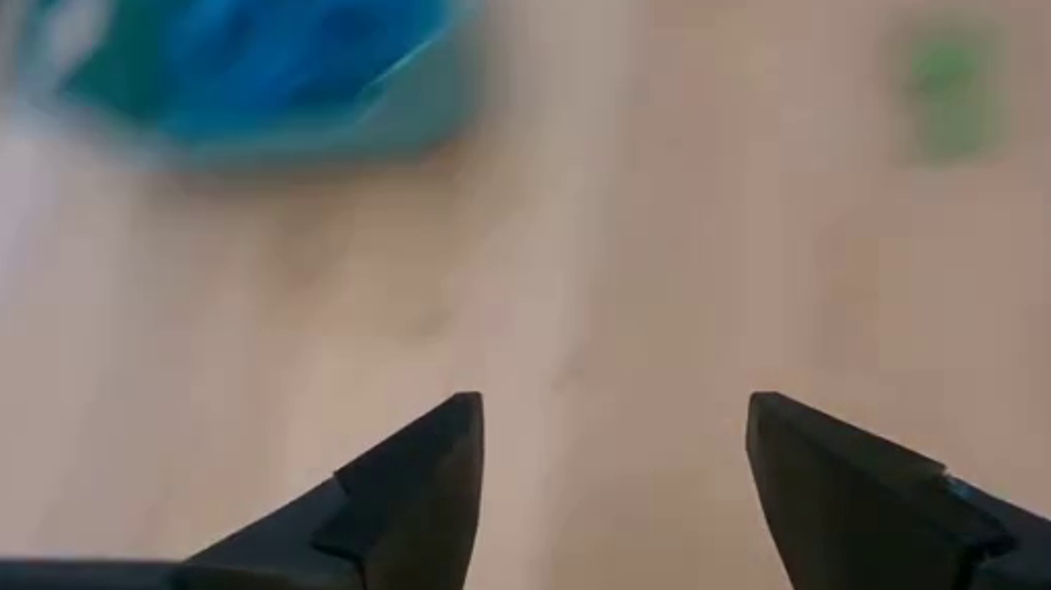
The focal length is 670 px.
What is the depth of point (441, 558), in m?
0.081
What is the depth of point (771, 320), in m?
0.219
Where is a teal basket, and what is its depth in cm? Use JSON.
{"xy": [103, 78], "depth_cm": 25.7}
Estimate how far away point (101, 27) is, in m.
0.256
